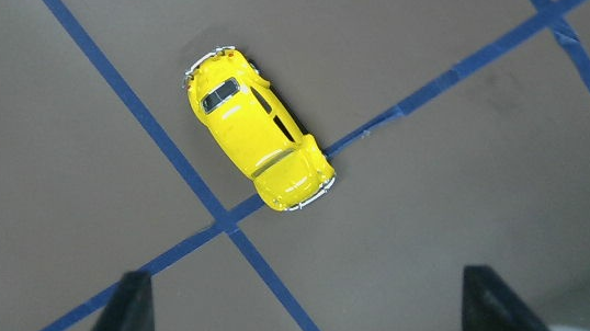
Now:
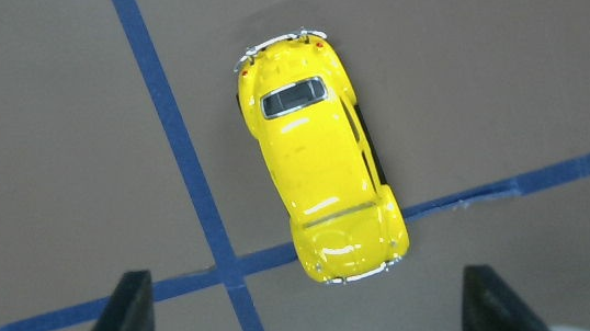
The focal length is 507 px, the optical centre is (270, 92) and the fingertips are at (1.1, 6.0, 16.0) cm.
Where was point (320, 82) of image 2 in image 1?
[234, 80]
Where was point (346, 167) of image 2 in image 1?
[264, 130]
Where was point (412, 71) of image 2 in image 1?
[303, 53]
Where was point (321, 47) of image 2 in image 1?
[232, 56]
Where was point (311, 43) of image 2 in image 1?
[226, 55]
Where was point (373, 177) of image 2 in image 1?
[290, 131]
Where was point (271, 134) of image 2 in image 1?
[213, 122]
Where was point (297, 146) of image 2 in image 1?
[228, 126]
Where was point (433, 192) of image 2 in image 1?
[345, 130]
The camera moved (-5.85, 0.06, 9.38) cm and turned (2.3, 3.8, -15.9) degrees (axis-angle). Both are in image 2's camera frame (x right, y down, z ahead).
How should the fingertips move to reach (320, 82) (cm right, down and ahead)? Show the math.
In image 1: (234, 80)
Lens distortion: small
Corrected for the turn = (234, 80) rotated by (-2.3, -3.8, 15.9) degrees = (202, 86)
Parallax in x = 202 - 320 = -118 px
Pixels from centre = 202 - 270 = -68 px
Depth = (focal length × move right - pixels from centre × move ahead) / parallax = (507 × (-5.85) - (-68) × 9.38) / (-118) = (-2965.95 - (-637.84)) / (-118) = -2328.11 / (-118) = 19.7 cm
Right of the camera = (x - centre x) × depth / focal length = (320 - 270) × 19.7 / 507 = 1.9 cm
Down from the camera = (y - centre y) × depth / focal length = (82 - 92) × 19.7 / 507 = -0.4 cm
From the fingertips = (right, down, depth) - fingertips = (1.9, -0.4, 19.7) - (1.1, 6.0, 16.0) = (0.8, -6.4, 3.7) cm
If I closed now, would that point be between the fingertips? no
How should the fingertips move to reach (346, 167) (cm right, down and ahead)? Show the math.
In image 1: (264, 130)
Lens distortion: small
Corrected for the turn = (264, 130) rotated by (-2.3, -3.8, 15.9) degrees = (218, 143)
Parallax in x = 218 - 346 = -128 px
Pixels from centre = 218 - 270 = -52 px
Depth = (focal length × move right - pixels from centre × move ahead) / parallax = (507 × (-5.85) - (-52) × 9.38) / (-128) = (-2965.95 - (-487.76)) / (-128) = -2478.19 / (-128) = 19.4 cm
Right of the camera = (x - centre x) × depth / focal length = (346 - 270) × 19.4 / 507 = 2.9 cm
Down from the camera = (y - centre y) × depth / focal length = (167 - 92) × 19.4 / 507 = 2.9 cm
From the fingertips = (right, down, depth) - fingertips = (2.9, 2.9, 19.4) - (1.1, 6.0, 16.0) = (1.8, -3.1, 3.4) cm
If I closed now, would that point be between the fingertips? no
